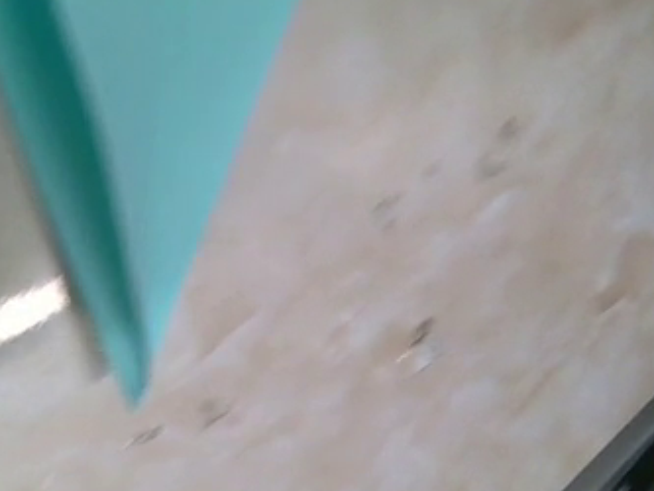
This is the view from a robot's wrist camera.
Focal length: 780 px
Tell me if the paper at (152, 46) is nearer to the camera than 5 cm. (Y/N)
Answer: N
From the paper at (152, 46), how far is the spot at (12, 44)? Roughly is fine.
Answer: Straight line: 2 cm.
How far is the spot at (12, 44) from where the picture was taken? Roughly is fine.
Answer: Roughly 10 cm from the viewpoint.
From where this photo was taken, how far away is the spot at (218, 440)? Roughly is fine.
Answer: Approximately 15 cm.
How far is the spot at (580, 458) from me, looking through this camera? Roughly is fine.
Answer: The camera is 28 cm from the spot at (580, 458).
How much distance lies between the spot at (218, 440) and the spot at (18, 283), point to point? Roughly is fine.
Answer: Looks like 6 cm.
